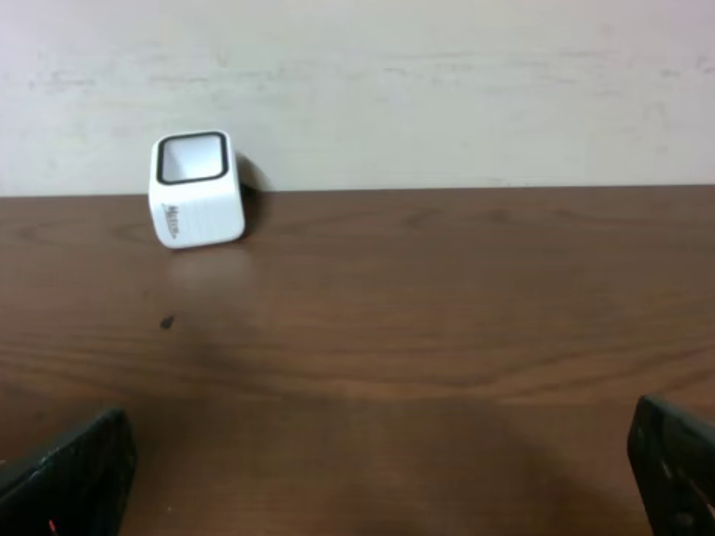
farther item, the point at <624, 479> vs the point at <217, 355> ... The point at <217, 355>
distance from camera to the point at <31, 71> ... 572 millimetres
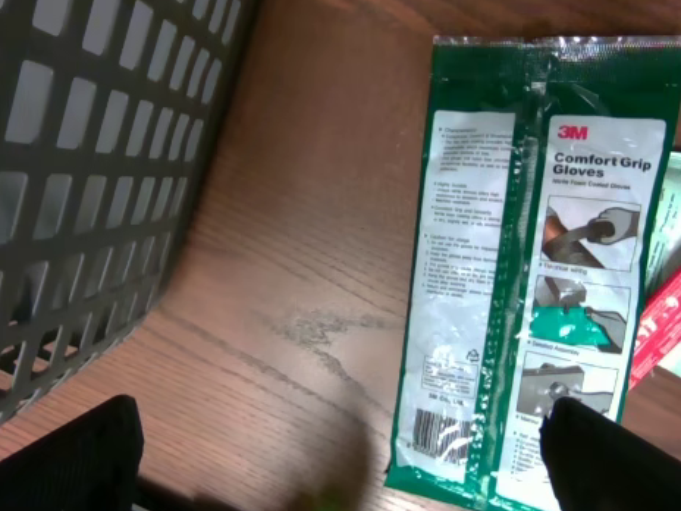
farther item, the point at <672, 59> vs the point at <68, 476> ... The point at <672, 59>
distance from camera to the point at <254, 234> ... 340 millimetres
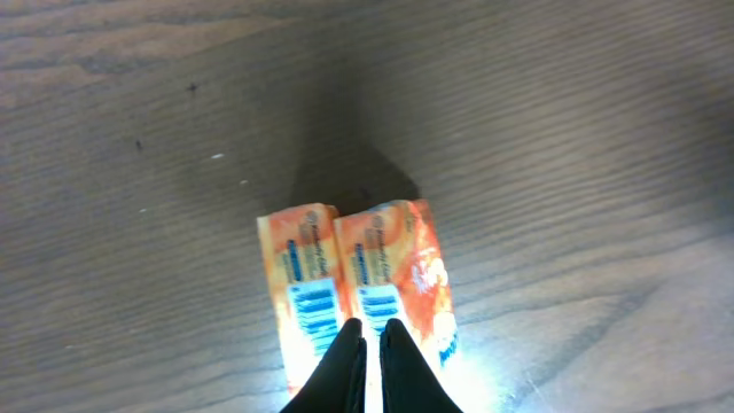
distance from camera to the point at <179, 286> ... 178 millimetres
